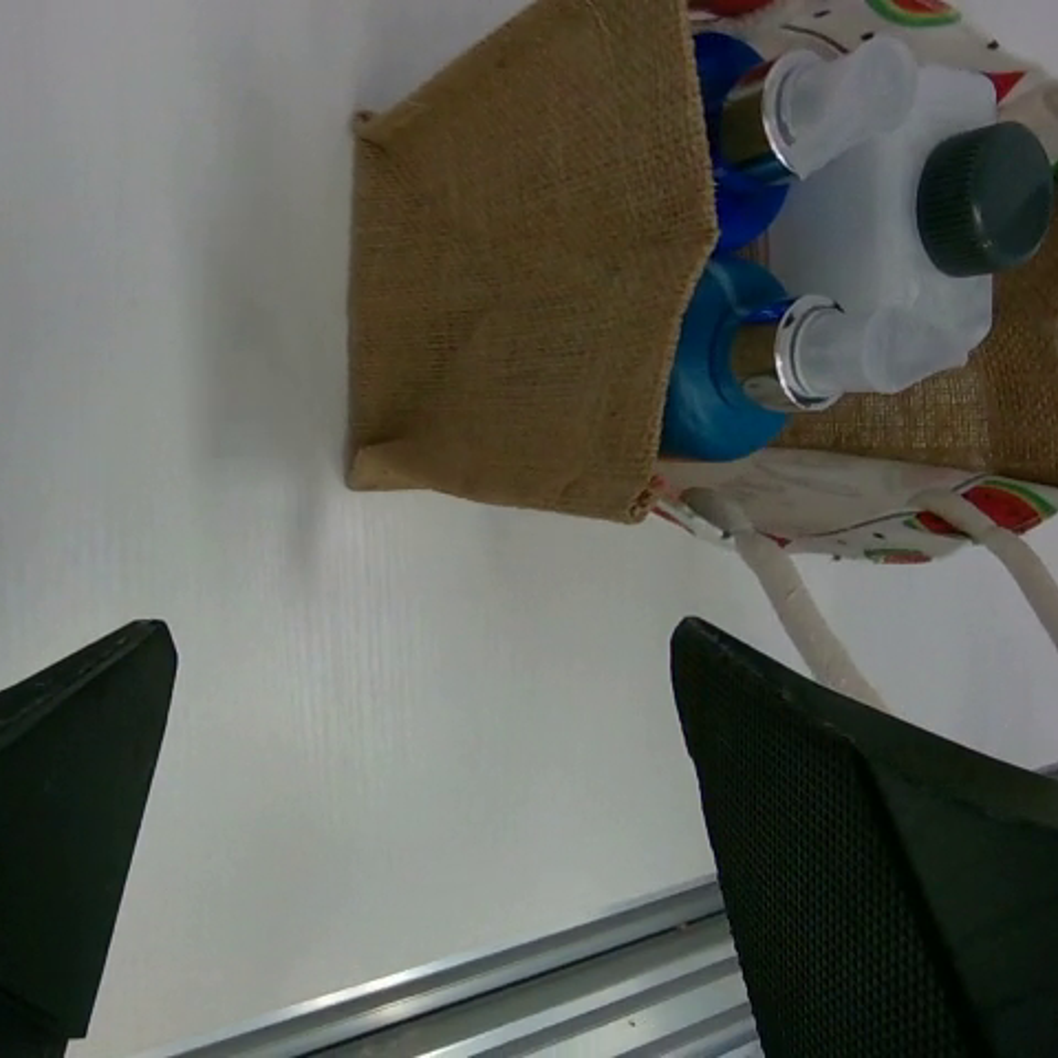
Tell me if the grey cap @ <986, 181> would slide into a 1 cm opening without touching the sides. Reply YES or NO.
NO.

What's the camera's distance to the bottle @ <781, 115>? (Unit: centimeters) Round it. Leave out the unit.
19

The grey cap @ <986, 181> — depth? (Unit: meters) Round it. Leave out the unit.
0.20

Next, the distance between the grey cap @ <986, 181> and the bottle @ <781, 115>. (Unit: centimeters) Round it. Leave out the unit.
5

